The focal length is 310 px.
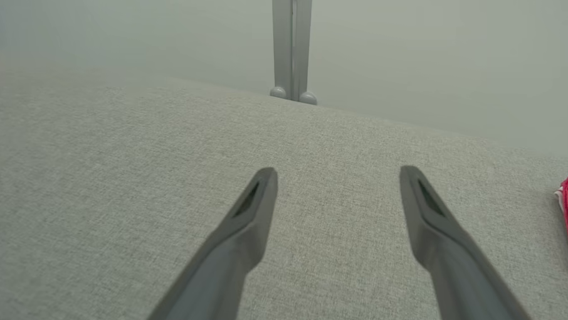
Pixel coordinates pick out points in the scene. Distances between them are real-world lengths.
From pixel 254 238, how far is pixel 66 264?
0.172 m

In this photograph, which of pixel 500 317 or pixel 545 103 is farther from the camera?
pixel 545 103

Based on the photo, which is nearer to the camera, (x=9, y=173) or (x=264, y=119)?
(x=9, y=173)

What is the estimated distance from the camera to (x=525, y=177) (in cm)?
27.5

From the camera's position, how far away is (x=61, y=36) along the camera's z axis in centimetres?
85.9

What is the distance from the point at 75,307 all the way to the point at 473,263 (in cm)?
19.9

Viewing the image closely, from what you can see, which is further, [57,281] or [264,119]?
[264,119]

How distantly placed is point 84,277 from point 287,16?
56.0 centimetres

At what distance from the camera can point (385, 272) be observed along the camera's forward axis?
0.630 feet

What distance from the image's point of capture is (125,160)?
0.898 feet

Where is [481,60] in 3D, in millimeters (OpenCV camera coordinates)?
(360, -182, 517)

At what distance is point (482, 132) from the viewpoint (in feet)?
1.940

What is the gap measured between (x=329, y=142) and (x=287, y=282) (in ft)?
0.508

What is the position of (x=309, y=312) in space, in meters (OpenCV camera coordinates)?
(0.014, 0.085, 0.174)

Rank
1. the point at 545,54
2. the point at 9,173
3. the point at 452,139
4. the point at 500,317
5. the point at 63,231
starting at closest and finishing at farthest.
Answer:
the point at 500,317, the point at 63,231, the point at 9,173, the point at 452,139, the point at 545,54

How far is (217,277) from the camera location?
70 mm

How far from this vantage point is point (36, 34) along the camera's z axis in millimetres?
887

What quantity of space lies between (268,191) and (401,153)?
0.235m

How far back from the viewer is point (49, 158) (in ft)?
0.910

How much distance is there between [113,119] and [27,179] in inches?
3.66

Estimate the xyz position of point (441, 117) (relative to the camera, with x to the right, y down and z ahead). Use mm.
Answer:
(326, -88, 607)

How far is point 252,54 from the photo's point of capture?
68.8cm

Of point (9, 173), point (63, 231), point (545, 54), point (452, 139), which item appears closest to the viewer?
point (63, 231)
